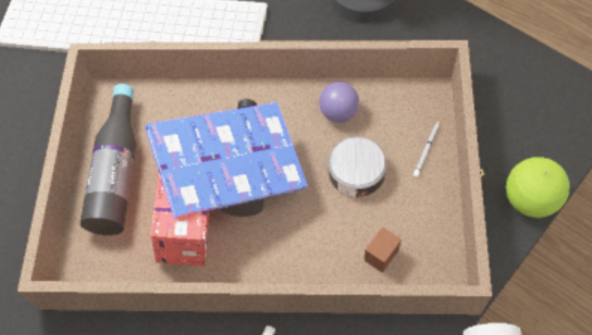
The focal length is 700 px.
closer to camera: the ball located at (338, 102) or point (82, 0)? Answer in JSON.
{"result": "ball located at (338, 102)"}
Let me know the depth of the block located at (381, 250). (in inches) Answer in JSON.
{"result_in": 36.5}
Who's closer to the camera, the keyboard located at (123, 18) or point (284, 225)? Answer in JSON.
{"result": "point (284, 225)"}
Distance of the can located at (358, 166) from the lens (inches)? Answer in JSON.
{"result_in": 39.3}
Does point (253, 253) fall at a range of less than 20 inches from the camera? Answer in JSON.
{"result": false}
